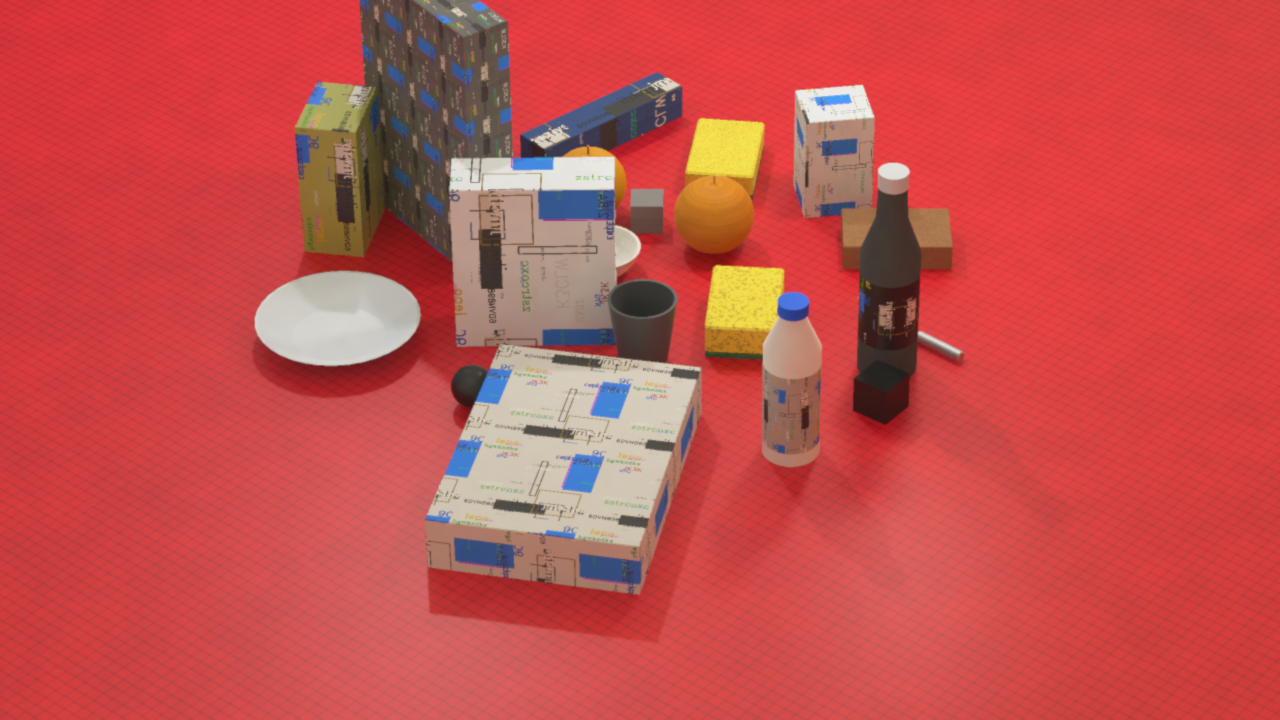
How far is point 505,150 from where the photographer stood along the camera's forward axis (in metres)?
3.67

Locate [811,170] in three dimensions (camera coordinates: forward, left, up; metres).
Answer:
(3.783, -0.181, 0.200)

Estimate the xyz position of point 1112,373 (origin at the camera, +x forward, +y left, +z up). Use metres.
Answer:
(3.582, -0.472, -0.013)

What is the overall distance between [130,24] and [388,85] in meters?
0.55

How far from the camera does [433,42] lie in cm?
361.5

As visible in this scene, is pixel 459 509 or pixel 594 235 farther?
pixel 594 235

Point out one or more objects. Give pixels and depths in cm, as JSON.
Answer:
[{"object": "cube", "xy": [881, 392], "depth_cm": 349.7}]

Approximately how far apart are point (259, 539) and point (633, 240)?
58.3cm

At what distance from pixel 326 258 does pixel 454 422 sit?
326 mm

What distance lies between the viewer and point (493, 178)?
3.54m

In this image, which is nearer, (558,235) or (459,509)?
(459,509)

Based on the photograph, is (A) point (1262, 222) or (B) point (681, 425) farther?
(A) point (1262, 222)

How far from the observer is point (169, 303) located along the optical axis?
3.70 m

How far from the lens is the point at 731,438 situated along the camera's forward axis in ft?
11.48

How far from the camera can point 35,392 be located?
3.57m

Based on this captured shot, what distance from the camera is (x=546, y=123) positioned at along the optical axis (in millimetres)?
3904

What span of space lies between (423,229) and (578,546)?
0.61m

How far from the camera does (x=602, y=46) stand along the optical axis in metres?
4.11
